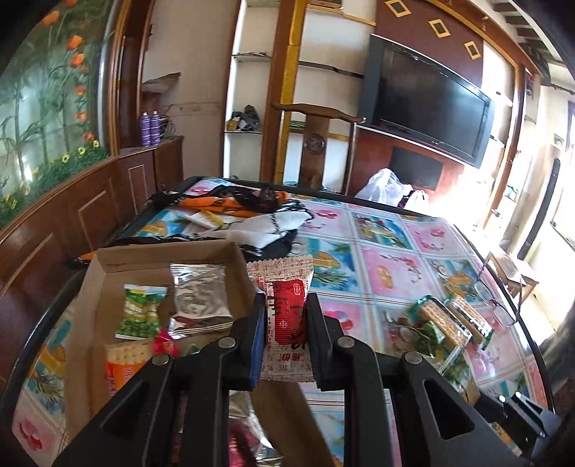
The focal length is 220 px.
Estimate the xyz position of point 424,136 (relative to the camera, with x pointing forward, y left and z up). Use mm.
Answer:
(1220, -989, 752)

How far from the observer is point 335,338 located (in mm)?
82

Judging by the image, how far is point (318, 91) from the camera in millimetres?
1209

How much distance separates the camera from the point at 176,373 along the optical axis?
0.215 ft

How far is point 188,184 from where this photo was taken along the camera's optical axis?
1.729 feet

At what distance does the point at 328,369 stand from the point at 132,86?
1.62 m

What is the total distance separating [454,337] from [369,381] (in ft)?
0.86

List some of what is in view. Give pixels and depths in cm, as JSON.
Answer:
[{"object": "shallow brown cardboard box", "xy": [108, 284], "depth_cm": 22.1}, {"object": "red-and-white paper-wrapped snack", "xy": [286, 313], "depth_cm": 10.7}, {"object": "orange packet", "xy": [124, 363], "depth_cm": 13.5}, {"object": "silver foil pouch", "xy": [199, 293], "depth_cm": 22.1}]

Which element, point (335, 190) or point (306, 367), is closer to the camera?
point (306, 367)

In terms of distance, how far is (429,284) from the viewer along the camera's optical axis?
0.33 m

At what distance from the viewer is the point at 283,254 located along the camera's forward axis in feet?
1.11

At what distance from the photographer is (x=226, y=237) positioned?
311mm

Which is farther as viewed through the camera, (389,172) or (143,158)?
(389,172)

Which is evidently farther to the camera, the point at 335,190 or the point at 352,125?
the point at 335,190

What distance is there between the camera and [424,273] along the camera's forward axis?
0.35m

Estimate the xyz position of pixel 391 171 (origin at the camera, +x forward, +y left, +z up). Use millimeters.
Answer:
(1439, -770, 521)

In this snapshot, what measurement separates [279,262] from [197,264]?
0.622 feet

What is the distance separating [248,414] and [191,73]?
1.79m
